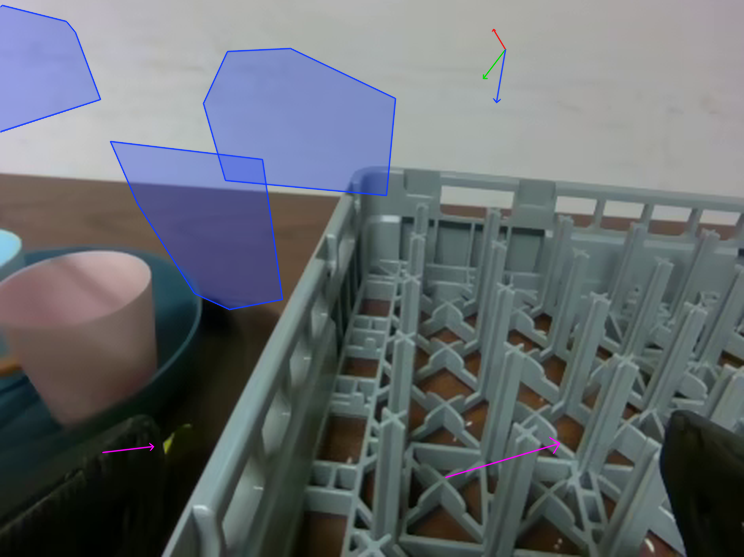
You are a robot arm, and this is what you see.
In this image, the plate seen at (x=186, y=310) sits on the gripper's left.
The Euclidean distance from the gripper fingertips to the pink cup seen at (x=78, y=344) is 0.216 m.
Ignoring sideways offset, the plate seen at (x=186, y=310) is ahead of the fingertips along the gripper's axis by 0.221 m.
